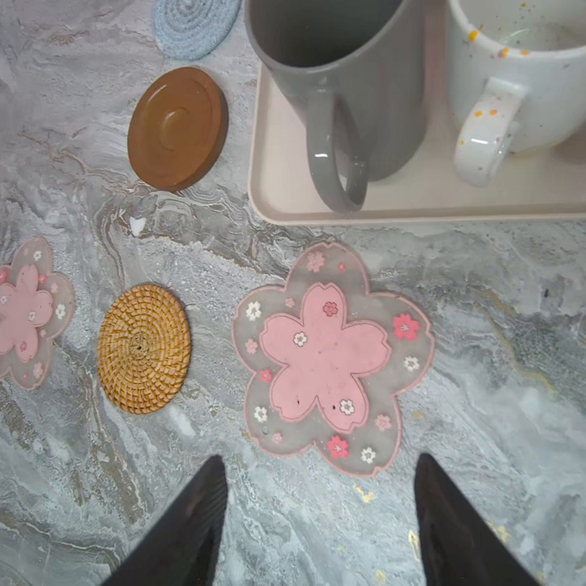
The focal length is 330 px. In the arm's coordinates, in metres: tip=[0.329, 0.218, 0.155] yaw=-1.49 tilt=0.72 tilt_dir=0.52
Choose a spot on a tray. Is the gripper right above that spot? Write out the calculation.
Tray: at (547, 186)
Where the gripper would land: (387, 399)
Error right in the picture ≈ 0.104 m
Error up in the picture ≈ 0.123 m
Picture right, in the arm's axes = (cos(yaw), sin(yaw)) = (cos(-1.49), sin(-1.49)) = (0.081, -0.997)
Picture up, in the arm's axes = (-sin(yaw), cos(yaw)) = (0.997, 0.081)
Move = error right · picture right + error up · picture up = 0.104 · (0.081, -0.997) + 0.123 · (0.997, 0.081) = (0.131, -0.094) m
Target = tip + move = (0.329, 0.218) + (0.131, -0.094) = (0.460, 0.124) m
Length of the move = √(0.131² + (-0.094)²) = 0.161 m
Lined up (within 0.02 m)? 0.161 ≥ 0.02, so no
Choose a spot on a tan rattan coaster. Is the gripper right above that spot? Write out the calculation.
Tan rattan coaster: at (143, 348)
Where the gripper would land: (387, 399)
Error right in the picture ≈ -0.215 m
Error up in the picture ≈ 0.033 m
Picture right, in the arm's axes = (cos(yaw), sin(yaw)) = (cos(-1.49), sin(-1.49)) = (0.081, -0.997)
Picture up, in the arm's axes = (-sin(yaw), cos(yaw)) = (0.997, 0.081)
Move = error right · picture right + error up · picture up = -0.215 · (0.081, -0.997) + 0.033 · (0.997, 0.081) = (0.015, 0.217) m
Target = tip + move = (0.329, 0.218) + (0.015, 0.217) = (0.344, 0.435) m
Length of the move = √(0.015² + 0.217²) = 0.218 m
Lined up (within 0.02 m)? 0.218 ≥ 0.02, so no
